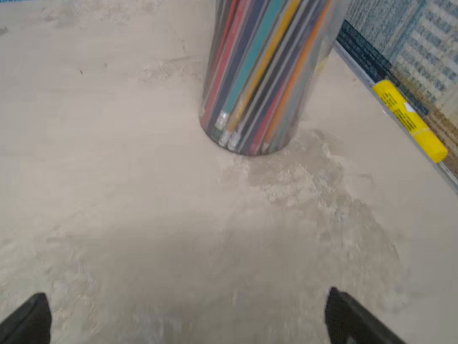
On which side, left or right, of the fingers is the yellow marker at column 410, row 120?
right
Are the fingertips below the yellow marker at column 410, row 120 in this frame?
yes
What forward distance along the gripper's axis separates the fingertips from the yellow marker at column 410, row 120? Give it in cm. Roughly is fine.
about 19 centimeters
